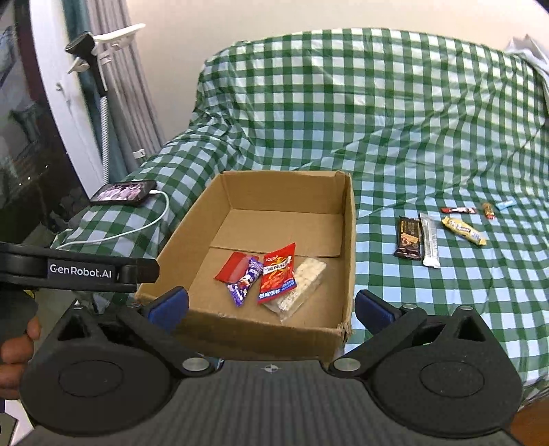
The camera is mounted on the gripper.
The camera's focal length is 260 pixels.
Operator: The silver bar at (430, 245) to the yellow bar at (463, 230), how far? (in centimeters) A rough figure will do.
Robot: 10cm.
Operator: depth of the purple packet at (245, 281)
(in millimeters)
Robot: 386mm.
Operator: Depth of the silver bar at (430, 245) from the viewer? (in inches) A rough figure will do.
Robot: 18in.
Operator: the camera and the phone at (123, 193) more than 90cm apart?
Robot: No.
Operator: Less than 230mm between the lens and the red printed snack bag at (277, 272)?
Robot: No.
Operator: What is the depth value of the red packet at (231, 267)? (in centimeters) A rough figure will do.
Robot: 45cm.
